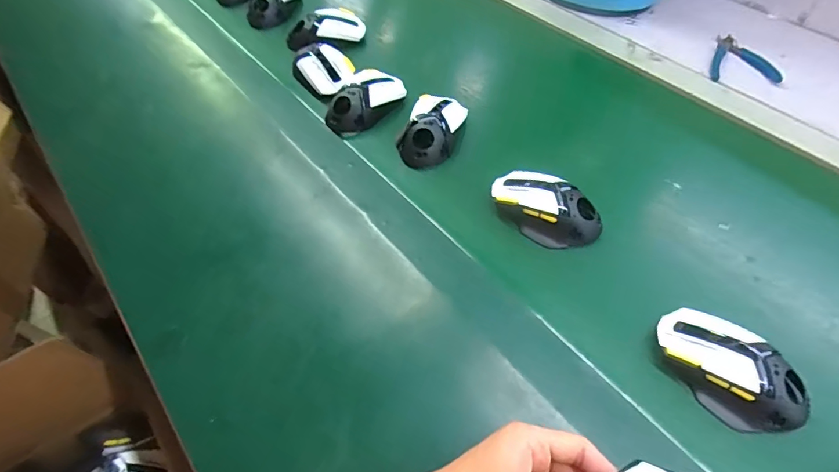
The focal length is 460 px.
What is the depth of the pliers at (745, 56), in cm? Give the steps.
Edges: (708, 73), (783, 76)
True size across the line of sight ≈ 10.6 cm
Apparent size = √((783 - 708)² + (76 - 73)²) = 75 px
Distance from the camera = focal length × true size / apparent size = 460 × 10.6 / 75 = 65.0 cm
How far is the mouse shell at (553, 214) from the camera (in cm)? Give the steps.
Edges: (497, 177), (594, 242)
True size across the line of sight ≈ 12.4 cm
Apparent size = √((594 - 497)² + (242 - 177)²) = 117 px
Distance from the camera = focal length × true size / apparent size = 460 × 12.4 / 117 = 48.8 cm
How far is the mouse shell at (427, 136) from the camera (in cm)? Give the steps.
Edges: (449, 97), (414, 169)
True size across the line of sight ≈ 10.0 cm
Apparent size = √((449 - 414)² + (169 - 97)²) = 80 px
Distance from the camera = focal length × true size / apparent size = 460 × 10.0 / 80 = 57.5 cm
